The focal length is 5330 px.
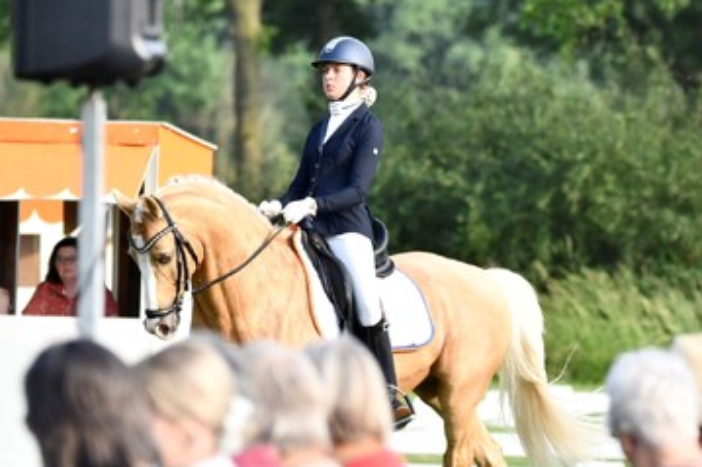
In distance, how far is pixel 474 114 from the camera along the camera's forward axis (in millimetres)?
79486

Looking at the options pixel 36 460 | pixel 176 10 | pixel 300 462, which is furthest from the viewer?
pixel 36 460

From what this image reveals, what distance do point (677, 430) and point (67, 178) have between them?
2515 centimetres

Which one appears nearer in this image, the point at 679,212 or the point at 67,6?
the point at 67,6

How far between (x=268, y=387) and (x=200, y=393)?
477mm

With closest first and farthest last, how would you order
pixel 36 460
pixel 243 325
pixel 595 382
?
pixel 243 325 → pixel 36 460 → pixel 595 382

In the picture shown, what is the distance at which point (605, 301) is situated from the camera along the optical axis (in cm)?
7053

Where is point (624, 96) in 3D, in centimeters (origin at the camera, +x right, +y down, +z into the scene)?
(409, -204, 7970)

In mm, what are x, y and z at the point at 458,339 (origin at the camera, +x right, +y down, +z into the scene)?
(621, 610, 30815)

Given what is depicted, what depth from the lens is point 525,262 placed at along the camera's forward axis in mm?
76717

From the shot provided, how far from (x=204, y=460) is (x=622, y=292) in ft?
196

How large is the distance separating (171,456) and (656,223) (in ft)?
206

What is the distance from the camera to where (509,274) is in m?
32.4

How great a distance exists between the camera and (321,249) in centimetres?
2897

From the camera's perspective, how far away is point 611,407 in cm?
1309

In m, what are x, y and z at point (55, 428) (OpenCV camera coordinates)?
(-0.62, 0.41, 11.15)

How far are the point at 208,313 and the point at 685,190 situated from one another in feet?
152

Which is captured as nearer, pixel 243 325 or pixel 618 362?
pixel 618 362

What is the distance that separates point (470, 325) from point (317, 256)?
2210mm

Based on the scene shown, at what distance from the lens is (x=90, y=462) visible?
11108mm

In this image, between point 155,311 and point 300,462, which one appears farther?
point 155,311

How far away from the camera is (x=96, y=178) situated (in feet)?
46.8

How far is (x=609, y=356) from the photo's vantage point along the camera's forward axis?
222ft
